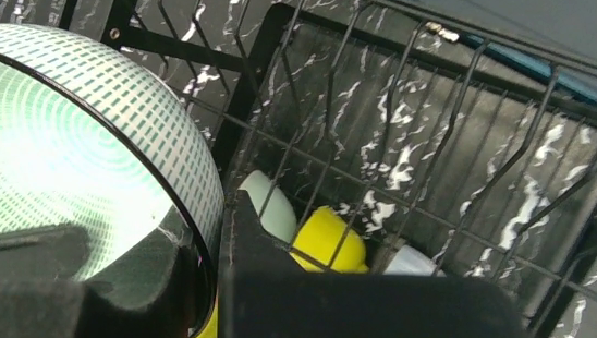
What's the range from the camera to the surface at (x=73, y=267) in cm? A rough figure will do.
Answer: around 16 cm
Please tell me the depth of the surface at (x=162, y=63) as seen from the camera. I need it in cm. A rough figure will do.
Answer: around 50 cm
How far is the surface at (x=169, y=17) from me, looking through this camera in cm? A rough figure will do.
Answer: around 49 cm
How far apart are the surface at (x=169, y=17) and the surface at (x=352, y=203) in real space, point to point in cm? A rough figure will do.
Answer: around 28 cm
